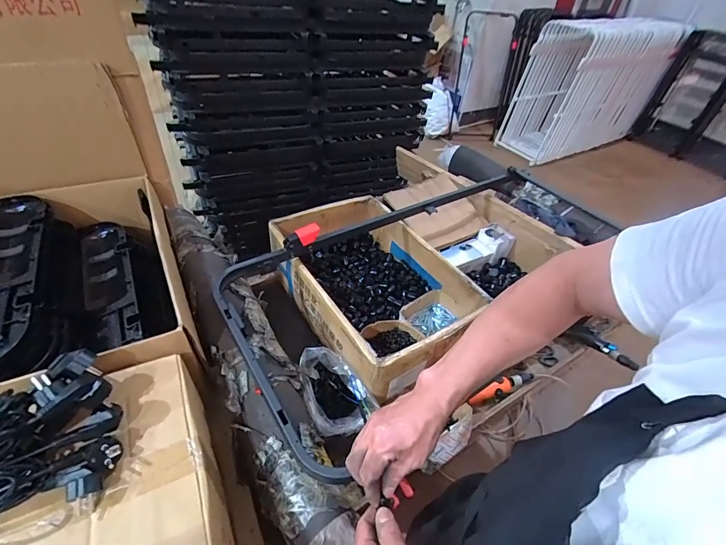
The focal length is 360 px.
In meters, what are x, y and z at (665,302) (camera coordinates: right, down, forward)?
(0.263, 0.026, 0.315)

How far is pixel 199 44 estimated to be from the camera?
1238 mm

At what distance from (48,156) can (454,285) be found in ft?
3.218

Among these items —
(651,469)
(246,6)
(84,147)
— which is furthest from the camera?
(246,6)

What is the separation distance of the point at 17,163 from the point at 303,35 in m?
0.962

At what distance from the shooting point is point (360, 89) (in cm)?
147.4

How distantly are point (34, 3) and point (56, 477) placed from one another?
0.797 meters

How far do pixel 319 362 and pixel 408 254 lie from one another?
1.400 ft

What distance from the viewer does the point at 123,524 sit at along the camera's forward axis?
0.418 m

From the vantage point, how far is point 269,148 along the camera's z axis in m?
1.503

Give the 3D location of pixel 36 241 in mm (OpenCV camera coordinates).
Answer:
(-644, -62, 715)

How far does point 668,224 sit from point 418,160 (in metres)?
1.095

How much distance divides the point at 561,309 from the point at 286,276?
0.688 metres

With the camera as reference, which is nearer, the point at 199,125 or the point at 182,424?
the point at 182,424

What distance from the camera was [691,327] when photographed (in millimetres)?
262

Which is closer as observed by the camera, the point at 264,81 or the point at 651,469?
the point at 651,469

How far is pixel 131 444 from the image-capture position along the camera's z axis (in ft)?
1.576

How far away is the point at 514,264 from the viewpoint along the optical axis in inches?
44.10

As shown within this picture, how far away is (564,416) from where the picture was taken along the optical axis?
149.5 cm

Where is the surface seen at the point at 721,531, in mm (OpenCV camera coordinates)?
(204, 147, 206)

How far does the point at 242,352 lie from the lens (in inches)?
24.79

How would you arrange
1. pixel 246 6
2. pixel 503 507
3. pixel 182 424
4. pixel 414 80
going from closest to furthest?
pixel 503 507, pixel 182 424, pixel 246 6, pixel 414 80

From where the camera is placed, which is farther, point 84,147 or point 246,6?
point 246,6
